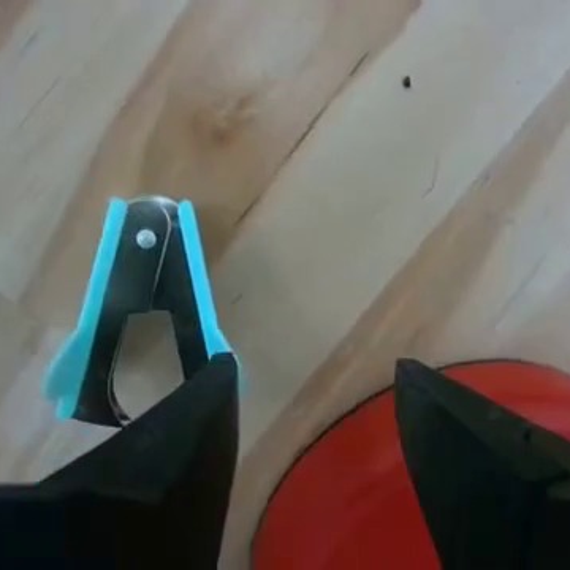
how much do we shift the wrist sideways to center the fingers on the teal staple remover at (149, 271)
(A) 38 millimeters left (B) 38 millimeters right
(A)
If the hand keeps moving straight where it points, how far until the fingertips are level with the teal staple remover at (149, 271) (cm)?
1.5 centimeters
